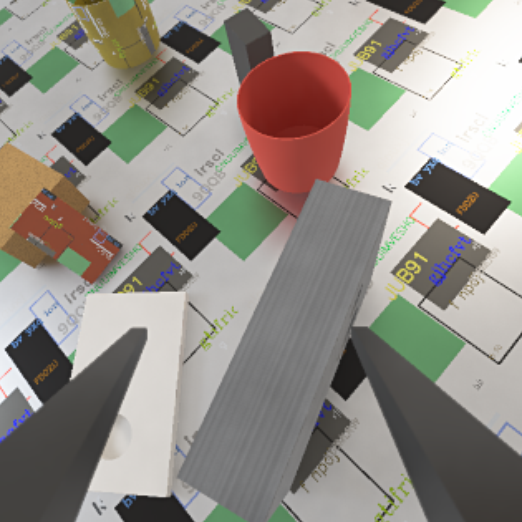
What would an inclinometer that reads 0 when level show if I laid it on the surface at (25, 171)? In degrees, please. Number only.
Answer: 0
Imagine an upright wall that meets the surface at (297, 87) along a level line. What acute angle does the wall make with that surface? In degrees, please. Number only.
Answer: 4
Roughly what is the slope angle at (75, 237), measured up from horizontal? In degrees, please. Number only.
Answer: 36
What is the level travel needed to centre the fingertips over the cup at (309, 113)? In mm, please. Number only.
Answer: 228
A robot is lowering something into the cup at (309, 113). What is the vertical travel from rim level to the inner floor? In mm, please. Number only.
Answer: 89
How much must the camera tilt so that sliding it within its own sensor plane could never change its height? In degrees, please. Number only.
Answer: 24
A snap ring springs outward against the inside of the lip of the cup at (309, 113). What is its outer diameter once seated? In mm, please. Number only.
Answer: 94
